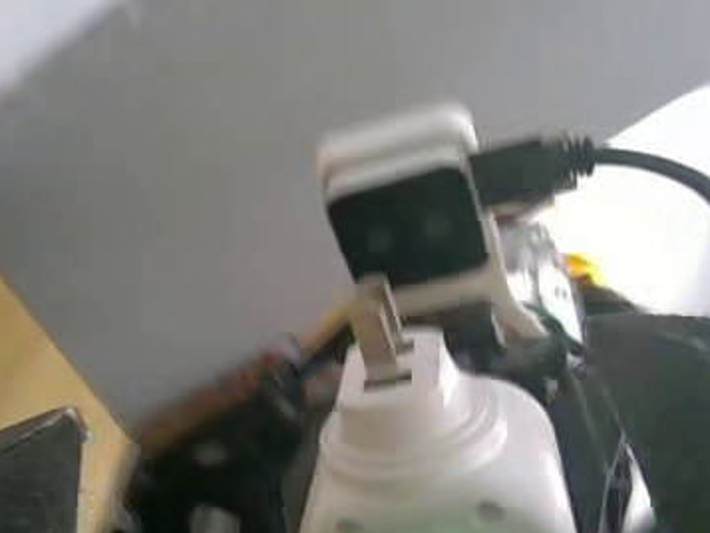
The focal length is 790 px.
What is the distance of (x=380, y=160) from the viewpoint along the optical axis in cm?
21.5

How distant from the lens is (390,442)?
0.434ft

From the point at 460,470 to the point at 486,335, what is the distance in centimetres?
8.2

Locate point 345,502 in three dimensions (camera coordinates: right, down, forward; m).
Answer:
(-0.002, 0.040, 0.132)

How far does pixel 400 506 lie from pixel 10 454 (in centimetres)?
6.9

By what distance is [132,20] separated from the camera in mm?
636

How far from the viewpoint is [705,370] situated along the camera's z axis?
83 mm

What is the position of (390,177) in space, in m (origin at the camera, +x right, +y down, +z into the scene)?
(0.009, -0.023, 0.210)

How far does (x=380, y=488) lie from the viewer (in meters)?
0.130

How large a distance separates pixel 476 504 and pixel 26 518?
2.91 inches

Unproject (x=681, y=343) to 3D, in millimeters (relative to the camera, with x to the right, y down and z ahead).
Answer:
(35, 8, 88)

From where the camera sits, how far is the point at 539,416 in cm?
14.7

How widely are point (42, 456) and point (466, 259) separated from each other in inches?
5.75

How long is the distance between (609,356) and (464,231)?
4.35 inches

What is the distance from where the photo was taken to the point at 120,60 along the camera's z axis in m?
0.645

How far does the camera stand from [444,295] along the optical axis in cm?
21.7

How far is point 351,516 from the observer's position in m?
0.131
